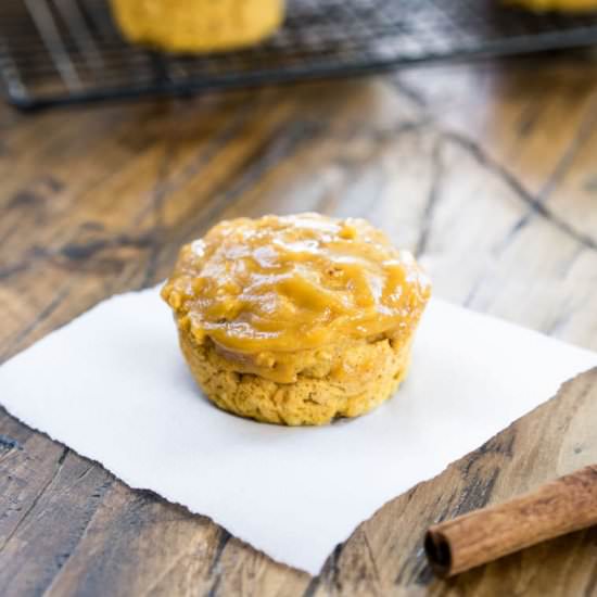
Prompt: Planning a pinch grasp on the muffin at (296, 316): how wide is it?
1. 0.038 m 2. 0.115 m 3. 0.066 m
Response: 3.

